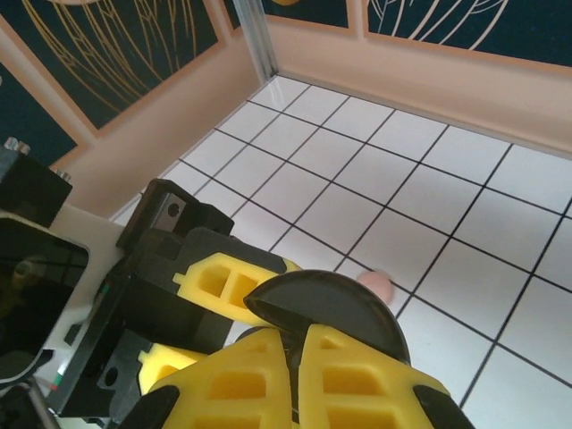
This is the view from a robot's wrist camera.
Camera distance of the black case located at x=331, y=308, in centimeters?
Approximately 9.1 centimeters

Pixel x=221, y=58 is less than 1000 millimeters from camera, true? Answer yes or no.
Yes

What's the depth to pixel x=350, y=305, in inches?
Approximately 3.6 inches

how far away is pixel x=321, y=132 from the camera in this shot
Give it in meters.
Approximately 0.652 meters

